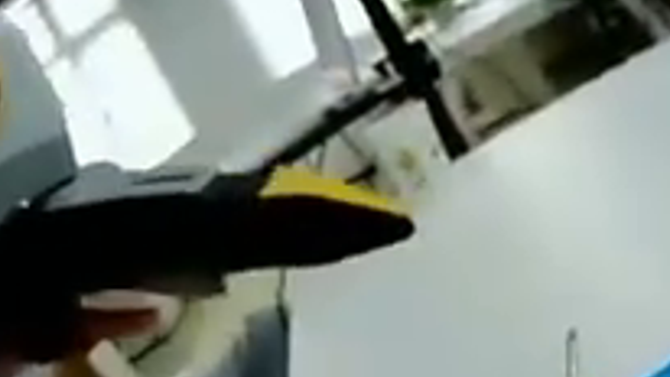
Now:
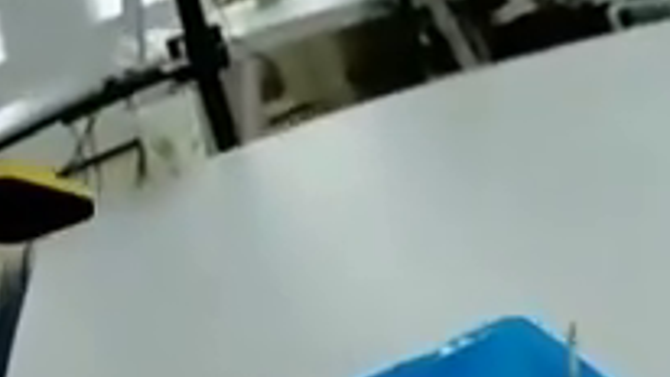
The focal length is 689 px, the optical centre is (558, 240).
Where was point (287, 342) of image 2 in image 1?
[603, 311]
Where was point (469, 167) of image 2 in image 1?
out of view
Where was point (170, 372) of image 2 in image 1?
[479, 366]
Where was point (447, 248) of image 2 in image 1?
out of view
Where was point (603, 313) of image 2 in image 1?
out of view
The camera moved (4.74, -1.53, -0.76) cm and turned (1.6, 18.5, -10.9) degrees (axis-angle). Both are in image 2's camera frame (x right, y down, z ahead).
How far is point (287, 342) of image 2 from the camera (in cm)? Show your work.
Match in image 1: (603, 311)
Lens distortion: too large to triangulate
Depth ≈ 34.0 cm
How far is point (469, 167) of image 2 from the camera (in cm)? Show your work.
Match in image 1: out of view, so can't triangulate
Depth ≈ 52.9 cm
